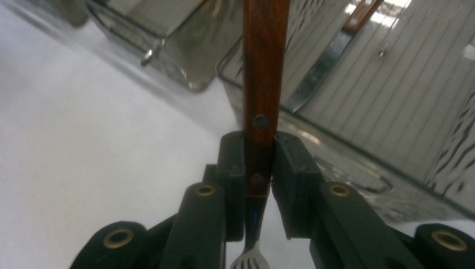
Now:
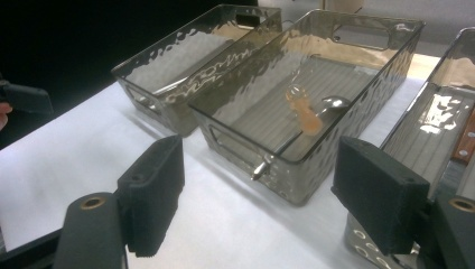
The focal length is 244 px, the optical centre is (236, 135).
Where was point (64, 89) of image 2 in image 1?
out of view
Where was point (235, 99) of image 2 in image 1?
out of view
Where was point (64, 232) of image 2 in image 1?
on the gripper
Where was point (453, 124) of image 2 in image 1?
out of view
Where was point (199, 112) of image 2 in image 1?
out of view
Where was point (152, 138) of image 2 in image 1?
[41, 31]
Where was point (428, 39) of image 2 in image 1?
out of view
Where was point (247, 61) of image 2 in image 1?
out of view
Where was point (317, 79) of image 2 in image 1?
out of view
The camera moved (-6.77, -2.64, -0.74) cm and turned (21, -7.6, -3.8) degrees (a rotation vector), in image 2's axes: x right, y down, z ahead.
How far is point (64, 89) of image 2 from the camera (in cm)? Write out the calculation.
Match in image 1: out of view, so can't triangulate
Estimated depth ≈ 50.0 cm
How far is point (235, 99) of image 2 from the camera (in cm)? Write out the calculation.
Match in image 1: out of view, so can't triangulate
Estimated depth ≈ 33.2 cm
